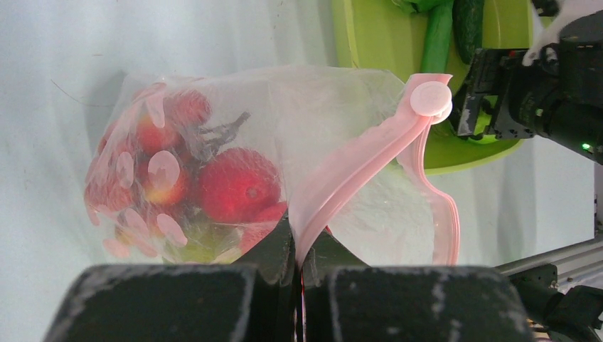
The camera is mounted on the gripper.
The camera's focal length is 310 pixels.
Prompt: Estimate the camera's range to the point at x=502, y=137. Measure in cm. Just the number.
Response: 36.4

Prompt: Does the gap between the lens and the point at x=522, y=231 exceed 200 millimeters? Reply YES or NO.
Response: YES

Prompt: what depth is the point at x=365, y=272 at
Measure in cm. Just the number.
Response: 3.4

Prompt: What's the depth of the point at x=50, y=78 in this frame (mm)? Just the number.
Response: 304

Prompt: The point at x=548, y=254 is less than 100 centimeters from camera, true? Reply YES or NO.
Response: YES

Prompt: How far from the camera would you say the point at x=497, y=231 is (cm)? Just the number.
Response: 52.6

